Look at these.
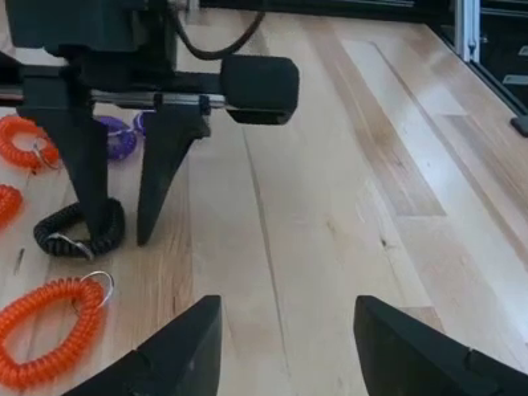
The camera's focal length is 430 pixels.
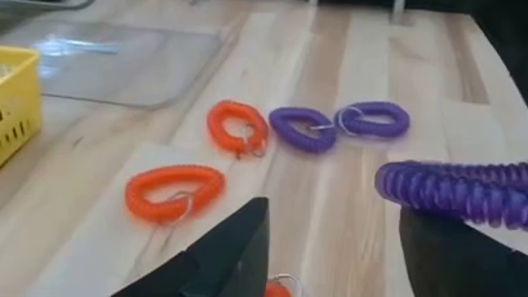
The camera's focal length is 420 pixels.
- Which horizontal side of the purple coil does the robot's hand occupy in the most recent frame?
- Left.
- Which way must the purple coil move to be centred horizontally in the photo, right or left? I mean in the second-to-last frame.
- Right.
